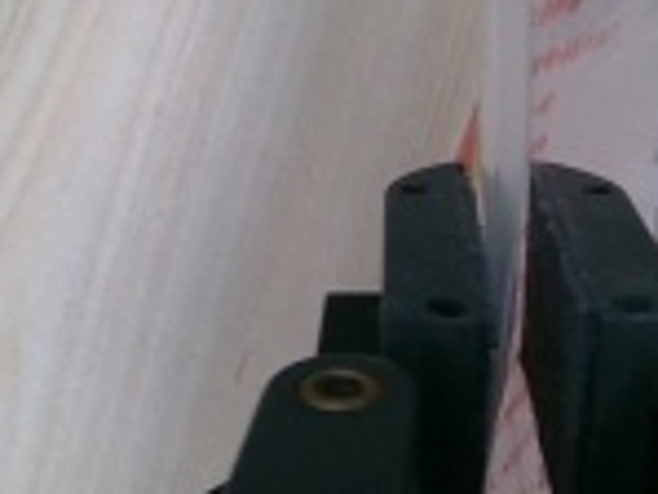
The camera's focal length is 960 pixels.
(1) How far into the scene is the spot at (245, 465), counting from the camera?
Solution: 0.069m.
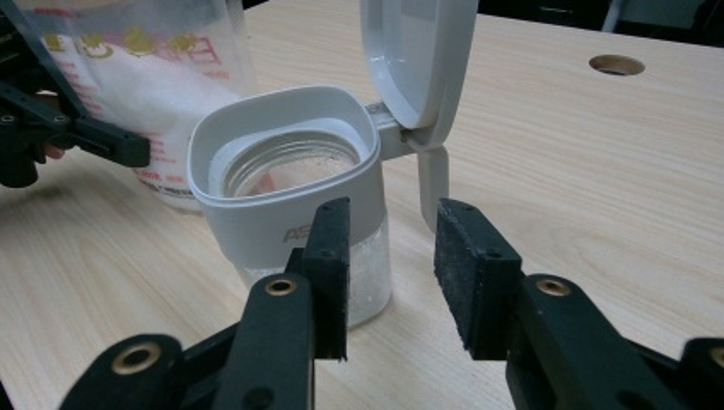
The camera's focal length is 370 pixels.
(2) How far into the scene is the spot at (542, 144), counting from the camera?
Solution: 0.296m.
